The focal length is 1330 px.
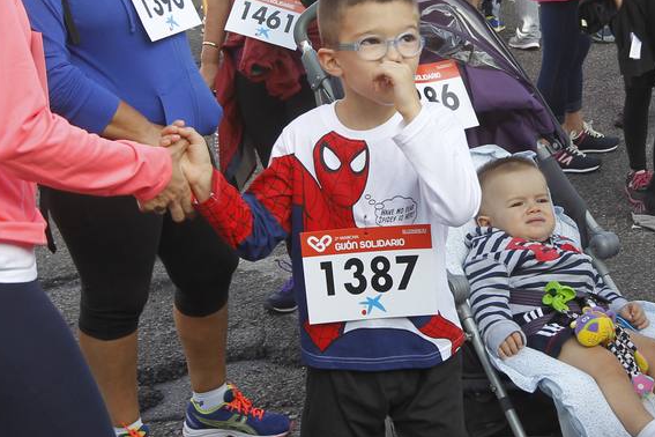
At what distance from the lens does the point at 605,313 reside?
325cm

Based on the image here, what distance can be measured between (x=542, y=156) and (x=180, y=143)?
125cm

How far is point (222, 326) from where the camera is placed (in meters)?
4.00

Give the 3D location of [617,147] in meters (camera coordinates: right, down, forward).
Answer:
(1.55, -0.38, 7.02)

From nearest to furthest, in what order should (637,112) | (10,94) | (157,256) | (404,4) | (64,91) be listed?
(10,94), (404,4), (64,91), (157,256), (637,112)

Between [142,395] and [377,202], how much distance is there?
196 cm

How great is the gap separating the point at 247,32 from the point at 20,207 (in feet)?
7.07

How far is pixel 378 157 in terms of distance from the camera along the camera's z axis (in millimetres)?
2749

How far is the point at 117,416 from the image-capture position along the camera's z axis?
3841mm

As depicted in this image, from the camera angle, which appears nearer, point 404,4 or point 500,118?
point 404,4

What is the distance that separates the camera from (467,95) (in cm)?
350

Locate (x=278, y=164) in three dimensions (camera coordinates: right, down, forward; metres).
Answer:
(-0.10, -0.11, 2.83)

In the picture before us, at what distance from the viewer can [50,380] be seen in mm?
2342

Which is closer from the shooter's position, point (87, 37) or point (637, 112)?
point (87, 37)

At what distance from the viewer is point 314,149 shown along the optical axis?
2.79 m

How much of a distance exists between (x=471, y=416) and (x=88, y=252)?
1110 mm

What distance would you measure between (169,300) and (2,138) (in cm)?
317

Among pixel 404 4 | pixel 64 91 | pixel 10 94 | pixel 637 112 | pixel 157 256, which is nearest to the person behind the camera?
pixel 10 94

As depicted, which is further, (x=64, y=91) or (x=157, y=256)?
(x=157, y=256)

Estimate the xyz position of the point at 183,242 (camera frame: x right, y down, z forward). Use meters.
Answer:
(-0.40, 0.06, 3.79)

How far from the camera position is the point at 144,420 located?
14.2 ft

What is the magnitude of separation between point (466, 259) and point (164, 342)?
68.5 inches

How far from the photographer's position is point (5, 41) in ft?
7.18
